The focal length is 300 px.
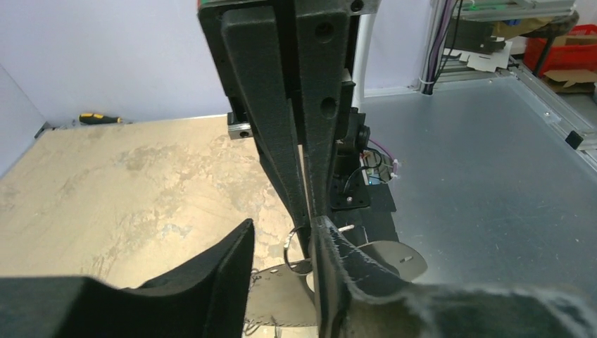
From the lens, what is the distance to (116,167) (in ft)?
2.190

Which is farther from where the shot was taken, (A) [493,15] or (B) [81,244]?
(A) [493,15]

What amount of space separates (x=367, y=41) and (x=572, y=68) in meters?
2.679

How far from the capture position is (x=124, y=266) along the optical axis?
1.612ft

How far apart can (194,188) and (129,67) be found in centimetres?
38.6

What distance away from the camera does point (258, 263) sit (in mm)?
480

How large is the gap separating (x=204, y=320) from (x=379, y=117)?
27.69 inches

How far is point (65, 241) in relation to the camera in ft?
1.755

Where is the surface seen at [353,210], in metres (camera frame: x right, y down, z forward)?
(0.088, 0.068, 0.535)

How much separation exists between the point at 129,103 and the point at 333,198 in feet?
2.068

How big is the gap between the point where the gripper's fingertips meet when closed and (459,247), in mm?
418

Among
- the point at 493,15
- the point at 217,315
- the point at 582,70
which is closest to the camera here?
the point at 217,315

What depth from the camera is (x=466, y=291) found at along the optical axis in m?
0.034

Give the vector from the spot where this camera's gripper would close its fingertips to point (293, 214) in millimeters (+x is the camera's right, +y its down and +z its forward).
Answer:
(3, -3, 3)

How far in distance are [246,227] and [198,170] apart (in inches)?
21.85

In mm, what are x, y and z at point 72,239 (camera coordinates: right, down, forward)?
(-415, 122, 537)

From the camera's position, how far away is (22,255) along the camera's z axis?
0.520m

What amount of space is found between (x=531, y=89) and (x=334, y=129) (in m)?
0.853

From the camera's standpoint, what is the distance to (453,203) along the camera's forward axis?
0.530 meters

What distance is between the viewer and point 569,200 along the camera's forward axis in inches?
20.32

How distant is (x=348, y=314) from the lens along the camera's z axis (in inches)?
2.56

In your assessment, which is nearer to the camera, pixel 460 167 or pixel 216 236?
pixel 216 236

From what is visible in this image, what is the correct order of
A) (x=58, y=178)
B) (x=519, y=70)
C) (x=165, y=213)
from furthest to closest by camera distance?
(x=519, y=70) > (x=58, y=178) > (x=165, y=213)

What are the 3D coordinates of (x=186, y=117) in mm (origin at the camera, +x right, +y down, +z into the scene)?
(-329, -152, 853)

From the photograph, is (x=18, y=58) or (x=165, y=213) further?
(x=18, y=58)

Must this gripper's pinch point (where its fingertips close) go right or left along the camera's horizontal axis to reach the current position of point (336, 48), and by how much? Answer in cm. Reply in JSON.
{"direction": "right", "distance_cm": 2.2}

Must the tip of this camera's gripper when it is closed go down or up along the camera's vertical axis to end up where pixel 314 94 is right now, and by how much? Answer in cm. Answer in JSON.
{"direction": "up", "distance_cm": 5.8}
